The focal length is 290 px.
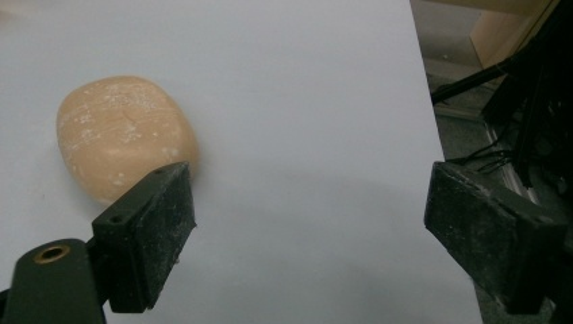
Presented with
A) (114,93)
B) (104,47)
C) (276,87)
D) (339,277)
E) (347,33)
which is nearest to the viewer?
(339,277)

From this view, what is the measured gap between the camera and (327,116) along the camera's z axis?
0.182 m

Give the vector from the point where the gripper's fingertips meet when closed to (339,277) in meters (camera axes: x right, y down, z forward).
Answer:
(0.013, 0.040, 0.006)

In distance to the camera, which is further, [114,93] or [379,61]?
[379,61]

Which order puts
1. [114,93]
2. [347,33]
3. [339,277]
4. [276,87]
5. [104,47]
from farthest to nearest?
1. [347,33]
2. [104,47]
3. [276,87]
4. [114,93]
5. [339,277]

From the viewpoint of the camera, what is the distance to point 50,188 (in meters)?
0.140

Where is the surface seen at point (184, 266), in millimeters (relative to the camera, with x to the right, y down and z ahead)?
(-41, 42, 118)

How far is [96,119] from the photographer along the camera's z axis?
0.136 m

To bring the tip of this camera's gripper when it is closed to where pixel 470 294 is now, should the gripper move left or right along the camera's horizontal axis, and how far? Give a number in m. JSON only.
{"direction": "right", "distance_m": 0.065}

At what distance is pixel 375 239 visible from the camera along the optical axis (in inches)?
5.09

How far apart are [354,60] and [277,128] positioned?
9.9 centimetres

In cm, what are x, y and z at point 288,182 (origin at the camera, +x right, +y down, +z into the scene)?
(0.1, 1.1, 14.8)

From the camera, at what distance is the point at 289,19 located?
0.269 m

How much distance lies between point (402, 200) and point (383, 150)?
33 mm

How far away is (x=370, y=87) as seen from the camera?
0.204 metres

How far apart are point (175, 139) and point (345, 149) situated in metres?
0.089

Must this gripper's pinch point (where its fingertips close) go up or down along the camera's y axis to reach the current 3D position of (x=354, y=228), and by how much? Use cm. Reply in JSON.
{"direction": "down", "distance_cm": 2.4}

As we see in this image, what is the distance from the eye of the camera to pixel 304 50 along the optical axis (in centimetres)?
23.4

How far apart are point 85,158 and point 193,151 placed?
0.145 feet

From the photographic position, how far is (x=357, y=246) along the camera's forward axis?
0.417 ft

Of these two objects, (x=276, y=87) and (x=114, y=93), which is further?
(x=276, y=87)

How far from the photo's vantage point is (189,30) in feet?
0.819

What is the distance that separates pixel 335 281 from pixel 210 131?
4.15 inches

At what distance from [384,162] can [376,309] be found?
76 millimetres

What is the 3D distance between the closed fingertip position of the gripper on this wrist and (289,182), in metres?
0.036

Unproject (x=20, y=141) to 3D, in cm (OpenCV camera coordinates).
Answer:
(-14.5, -1.1, 15.9)
